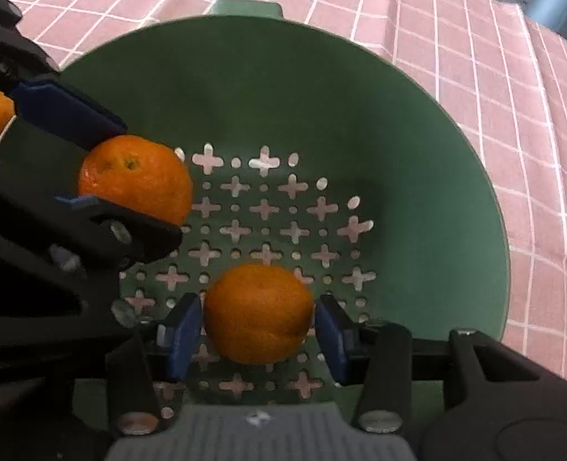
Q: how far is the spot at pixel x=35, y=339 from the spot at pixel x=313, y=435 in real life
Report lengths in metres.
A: 0.048 metres.
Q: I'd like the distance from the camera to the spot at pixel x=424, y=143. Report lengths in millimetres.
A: 177 millimetres.
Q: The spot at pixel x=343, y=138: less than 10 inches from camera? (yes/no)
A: Yes.
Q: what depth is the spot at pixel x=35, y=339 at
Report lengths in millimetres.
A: 61 millimetres.
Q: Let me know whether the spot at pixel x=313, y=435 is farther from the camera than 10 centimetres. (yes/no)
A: No.
